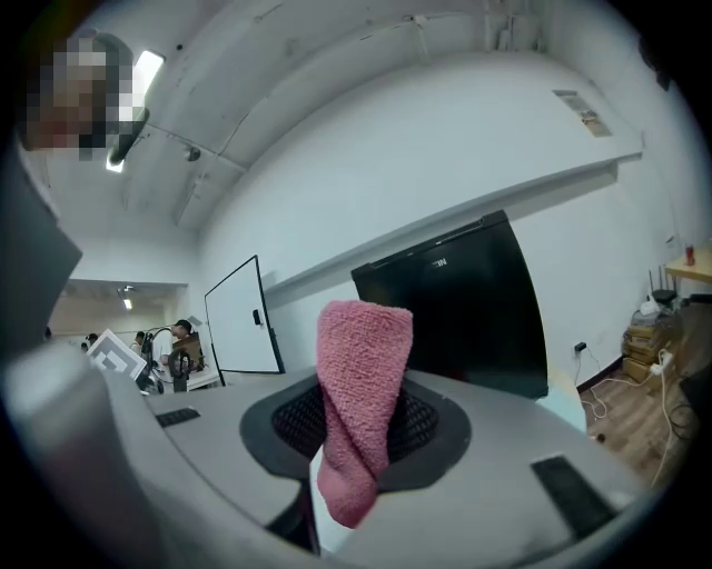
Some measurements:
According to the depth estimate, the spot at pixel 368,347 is 7 centimetres from the camera.
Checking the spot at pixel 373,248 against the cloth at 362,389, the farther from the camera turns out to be the spot at pixel 373,248.
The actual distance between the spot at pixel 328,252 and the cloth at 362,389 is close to 99 centimetres.
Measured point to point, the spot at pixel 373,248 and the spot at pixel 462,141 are 84 centimetres apart.
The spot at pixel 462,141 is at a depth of 69 centimetres.
